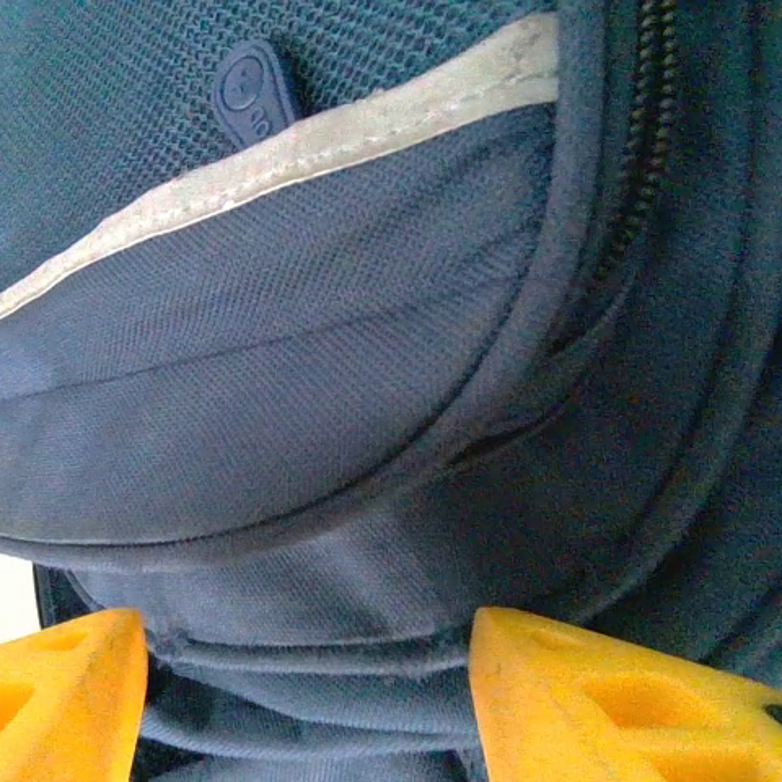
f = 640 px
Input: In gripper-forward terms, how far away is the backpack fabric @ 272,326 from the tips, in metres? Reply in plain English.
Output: Estimated 0.027 m.
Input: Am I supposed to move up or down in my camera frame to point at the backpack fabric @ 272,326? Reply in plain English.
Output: Nudge it up.
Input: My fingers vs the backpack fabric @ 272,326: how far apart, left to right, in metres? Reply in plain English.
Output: Roughly 0.006 m to the left for the backpack fabric @ 272,326.
